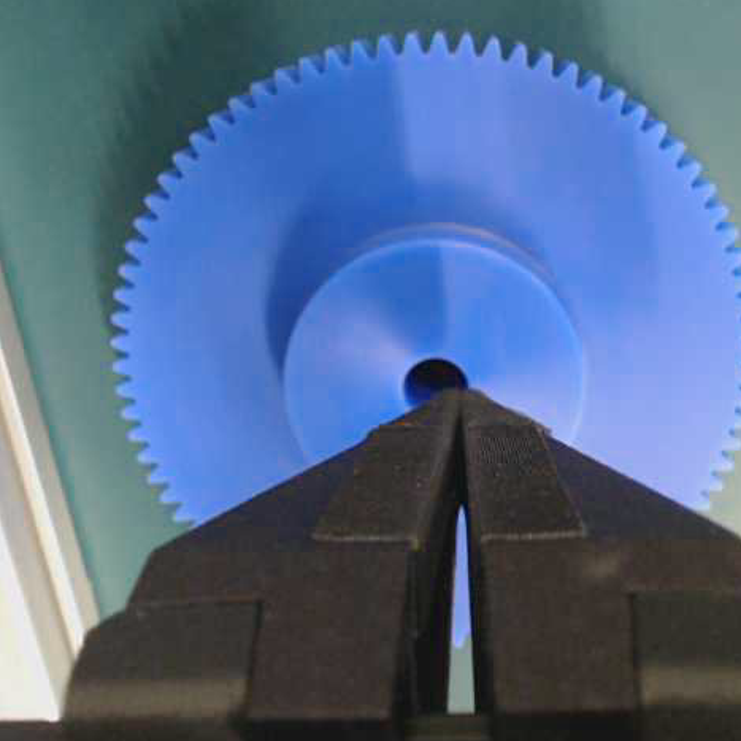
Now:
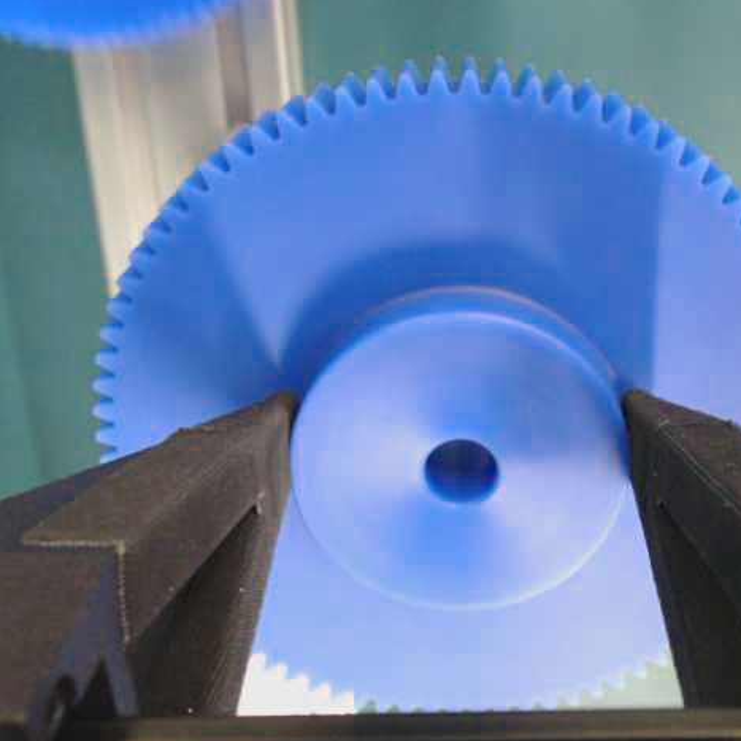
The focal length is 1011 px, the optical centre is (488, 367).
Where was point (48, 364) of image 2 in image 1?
out of view
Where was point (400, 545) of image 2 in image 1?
out of view
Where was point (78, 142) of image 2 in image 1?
out of view
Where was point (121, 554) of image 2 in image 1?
on the gripper
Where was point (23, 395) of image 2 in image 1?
out of view
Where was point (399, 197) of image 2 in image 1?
out of view
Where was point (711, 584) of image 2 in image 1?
on the gripper
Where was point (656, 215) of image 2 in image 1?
out of view
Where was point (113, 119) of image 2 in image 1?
out of view
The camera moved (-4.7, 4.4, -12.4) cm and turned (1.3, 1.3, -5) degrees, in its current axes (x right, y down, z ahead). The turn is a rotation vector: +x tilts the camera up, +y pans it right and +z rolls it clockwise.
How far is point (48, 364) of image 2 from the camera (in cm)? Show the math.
Match in image 1: out of view, so can't triangulate
Depth ≈ 35.4 cm
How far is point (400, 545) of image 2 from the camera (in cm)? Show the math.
Match in image 1: out of view, so can't triangulate
Depth ≈ 16.0 cm
